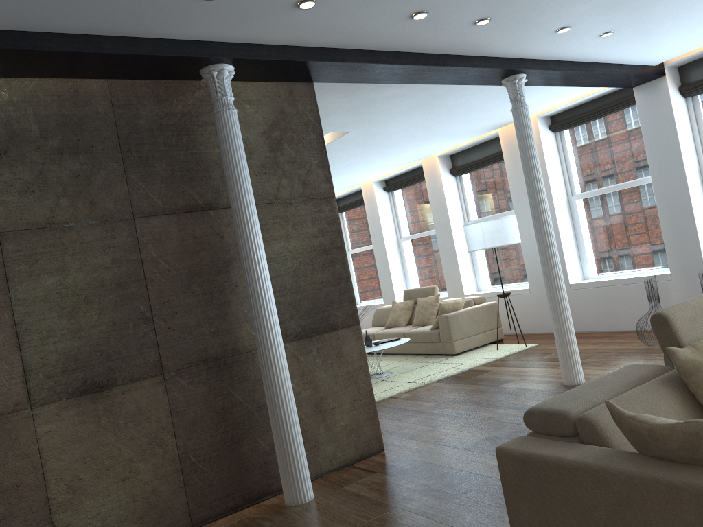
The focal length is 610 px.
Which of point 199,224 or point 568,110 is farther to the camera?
point 568,110

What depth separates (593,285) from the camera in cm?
797

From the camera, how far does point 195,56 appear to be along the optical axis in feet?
12.3

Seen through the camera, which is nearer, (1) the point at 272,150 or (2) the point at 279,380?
(2) the point at 279,380

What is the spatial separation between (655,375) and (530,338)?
594 cm

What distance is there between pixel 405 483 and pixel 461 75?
11.1 ft

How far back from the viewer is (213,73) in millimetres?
3943

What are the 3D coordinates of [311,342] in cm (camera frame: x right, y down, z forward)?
(-29, 57, 445)

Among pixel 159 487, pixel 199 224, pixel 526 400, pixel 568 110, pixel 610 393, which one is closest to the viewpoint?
pixel 610 393

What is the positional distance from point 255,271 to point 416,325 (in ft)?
18.8

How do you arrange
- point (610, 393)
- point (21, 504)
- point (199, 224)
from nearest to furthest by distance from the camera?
1. point (610, 393)
2. point (21, 504)
3. point (199, 224)

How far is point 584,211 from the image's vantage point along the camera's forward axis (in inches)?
326

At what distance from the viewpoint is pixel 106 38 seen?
11.4ft

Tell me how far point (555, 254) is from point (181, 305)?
3422 millimetres

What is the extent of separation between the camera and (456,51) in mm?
4937

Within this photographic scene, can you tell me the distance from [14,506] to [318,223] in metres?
2.61

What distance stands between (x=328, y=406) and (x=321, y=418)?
102mm

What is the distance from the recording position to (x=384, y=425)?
5.44m

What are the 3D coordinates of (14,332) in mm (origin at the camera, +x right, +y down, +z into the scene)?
(-1894, 388, 3424)

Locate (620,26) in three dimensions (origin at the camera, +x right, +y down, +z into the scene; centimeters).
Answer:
(226, -199, 510)

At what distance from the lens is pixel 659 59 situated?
21.2 feet

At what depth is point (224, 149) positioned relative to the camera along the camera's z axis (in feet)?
13.1

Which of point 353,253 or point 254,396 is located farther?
point 353,253
